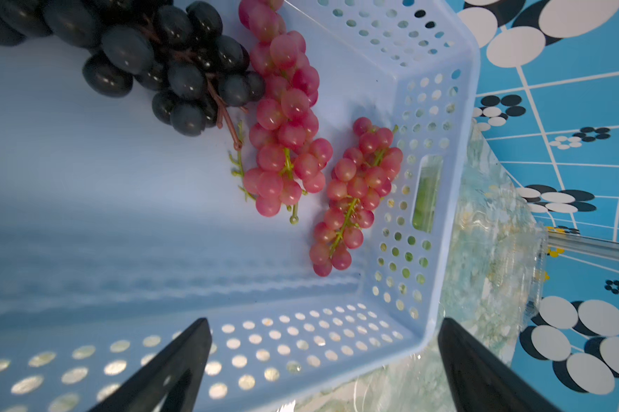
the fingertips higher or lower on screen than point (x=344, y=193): Lower
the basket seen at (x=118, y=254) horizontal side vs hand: Left
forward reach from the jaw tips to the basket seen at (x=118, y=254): 5.4cm
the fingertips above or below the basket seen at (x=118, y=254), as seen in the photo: Below
